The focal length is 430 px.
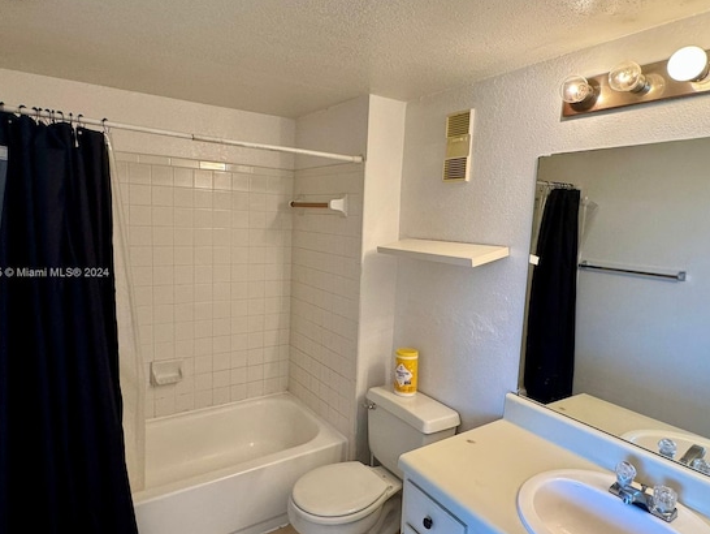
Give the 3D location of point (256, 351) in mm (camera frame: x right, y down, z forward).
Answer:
(-634, 544, 2763)

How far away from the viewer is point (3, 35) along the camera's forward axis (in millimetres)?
1518

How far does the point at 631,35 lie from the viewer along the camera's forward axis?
4.30 feet

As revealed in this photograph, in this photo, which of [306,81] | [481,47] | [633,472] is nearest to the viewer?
[633,472]

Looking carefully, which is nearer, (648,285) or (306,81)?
(648,285)

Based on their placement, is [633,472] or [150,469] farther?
[150,469]

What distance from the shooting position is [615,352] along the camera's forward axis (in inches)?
55.2

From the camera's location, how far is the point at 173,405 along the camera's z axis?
100 inches

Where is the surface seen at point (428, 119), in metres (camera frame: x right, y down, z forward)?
(0.35, -0.70, 2.05)

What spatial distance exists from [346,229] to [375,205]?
215mm

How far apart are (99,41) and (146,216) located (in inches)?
38.5

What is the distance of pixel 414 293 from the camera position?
84.5 inches

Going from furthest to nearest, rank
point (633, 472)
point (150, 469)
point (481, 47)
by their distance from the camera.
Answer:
point (150, 469)
point (481, 47)
point (633, 472)

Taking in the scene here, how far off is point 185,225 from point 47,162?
107 cm

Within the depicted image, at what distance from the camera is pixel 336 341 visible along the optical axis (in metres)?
2.38

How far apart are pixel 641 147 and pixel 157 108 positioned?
2196 mm

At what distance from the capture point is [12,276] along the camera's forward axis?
1.37 meters

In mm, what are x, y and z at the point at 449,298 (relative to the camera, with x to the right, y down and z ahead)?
(431, 147, 1945)

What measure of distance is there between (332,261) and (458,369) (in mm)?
907

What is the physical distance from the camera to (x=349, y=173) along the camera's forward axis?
88.1 inches

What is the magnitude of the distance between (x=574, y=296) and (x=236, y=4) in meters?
1.43

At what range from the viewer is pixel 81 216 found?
4.77 feet

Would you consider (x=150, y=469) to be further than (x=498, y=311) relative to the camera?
Yes
